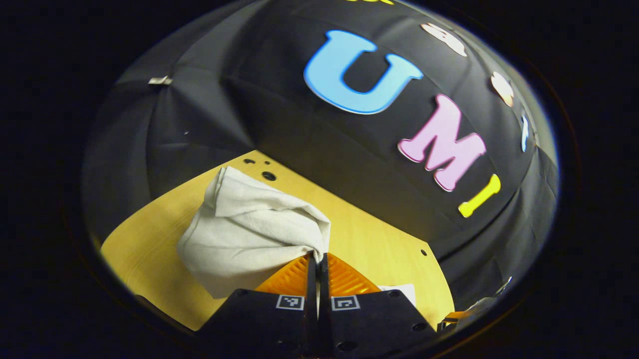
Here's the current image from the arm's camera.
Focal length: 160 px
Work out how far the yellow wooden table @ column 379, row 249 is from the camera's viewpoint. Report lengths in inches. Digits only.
18.8
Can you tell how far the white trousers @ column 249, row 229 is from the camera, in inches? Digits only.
4.9
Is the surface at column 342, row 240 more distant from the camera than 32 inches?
No
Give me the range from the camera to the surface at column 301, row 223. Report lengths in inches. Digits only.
5.5
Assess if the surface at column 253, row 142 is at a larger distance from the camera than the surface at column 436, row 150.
Yes
